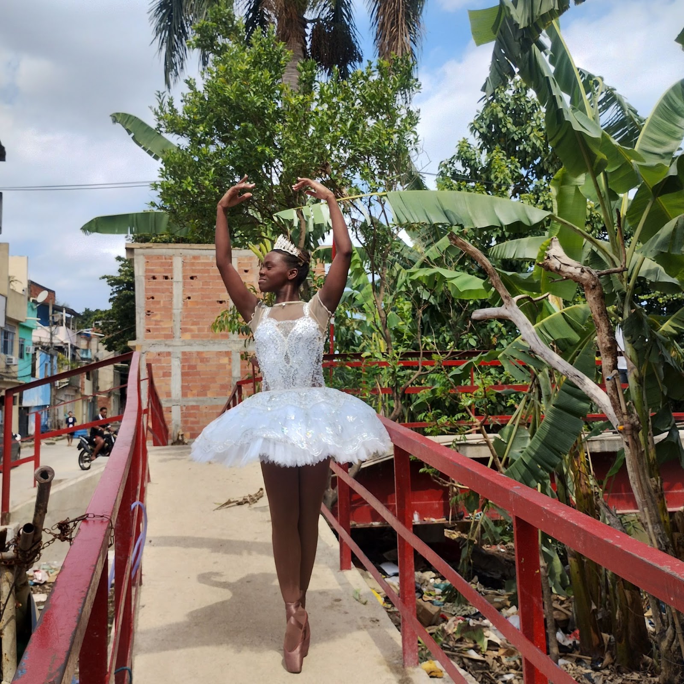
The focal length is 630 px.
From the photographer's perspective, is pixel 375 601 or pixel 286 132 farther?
pixel 286 132

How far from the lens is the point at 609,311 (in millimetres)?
5270

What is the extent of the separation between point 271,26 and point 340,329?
4383mm

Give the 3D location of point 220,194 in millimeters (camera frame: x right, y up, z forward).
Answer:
(-1596, 1939, 8320)

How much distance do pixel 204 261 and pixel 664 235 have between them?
12.3m

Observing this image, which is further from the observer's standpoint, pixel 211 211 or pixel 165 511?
pixel 211 211

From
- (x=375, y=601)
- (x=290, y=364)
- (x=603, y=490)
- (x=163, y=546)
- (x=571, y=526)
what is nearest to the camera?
(x=571, y=526)

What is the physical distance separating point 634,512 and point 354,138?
626cm

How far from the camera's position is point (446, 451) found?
2.36 metres

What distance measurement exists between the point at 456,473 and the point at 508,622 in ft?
1.72

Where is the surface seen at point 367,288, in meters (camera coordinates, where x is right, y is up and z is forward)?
(0.34, 0.73, 8.70)

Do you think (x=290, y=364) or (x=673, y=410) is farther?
(x=673, y=410)

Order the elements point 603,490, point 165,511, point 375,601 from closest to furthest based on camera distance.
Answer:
point 375,601
point 165,511
point 603,490

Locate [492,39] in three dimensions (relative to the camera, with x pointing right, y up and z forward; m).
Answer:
(1.20, 2.41, 5.05)

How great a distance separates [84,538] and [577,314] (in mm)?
5111

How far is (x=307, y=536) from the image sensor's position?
2.75m

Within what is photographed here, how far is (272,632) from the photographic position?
3.10m

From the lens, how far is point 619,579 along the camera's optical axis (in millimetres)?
5359

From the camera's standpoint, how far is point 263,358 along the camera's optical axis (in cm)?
279

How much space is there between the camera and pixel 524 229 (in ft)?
19.2

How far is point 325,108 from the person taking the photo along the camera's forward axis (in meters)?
8.23

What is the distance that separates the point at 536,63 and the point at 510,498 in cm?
413

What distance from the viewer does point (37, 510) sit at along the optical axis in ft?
7.62
